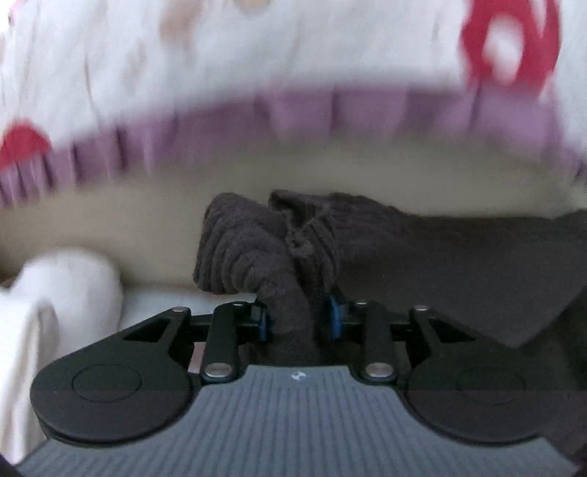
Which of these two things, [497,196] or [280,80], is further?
[497,196]

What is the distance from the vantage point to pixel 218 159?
0.781ft

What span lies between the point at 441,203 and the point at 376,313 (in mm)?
231

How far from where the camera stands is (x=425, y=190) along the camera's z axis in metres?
0.268

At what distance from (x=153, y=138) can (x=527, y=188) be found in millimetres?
435

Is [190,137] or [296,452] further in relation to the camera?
[190,137]

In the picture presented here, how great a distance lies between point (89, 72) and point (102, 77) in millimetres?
19

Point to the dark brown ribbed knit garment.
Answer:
(257, 242)

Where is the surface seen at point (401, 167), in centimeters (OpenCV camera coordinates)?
(10.1, -6.4, 25.2)

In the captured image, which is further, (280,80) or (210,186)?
(210,186)

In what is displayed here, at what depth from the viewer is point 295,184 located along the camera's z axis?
259 mm

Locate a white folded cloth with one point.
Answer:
(55, 294)

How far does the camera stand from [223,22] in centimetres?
16.6

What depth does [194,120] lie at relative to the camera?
0.213 m

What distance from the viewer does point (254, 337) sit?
9.9cm

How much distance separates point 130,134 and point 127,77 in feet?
0.179

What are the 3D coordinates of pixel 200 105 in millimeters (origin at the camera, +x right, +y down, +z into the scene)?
(-83, -108, 206)

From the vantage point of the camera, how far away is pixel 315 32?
0.574 feet

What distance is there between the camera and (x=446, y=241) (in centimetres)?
26.7
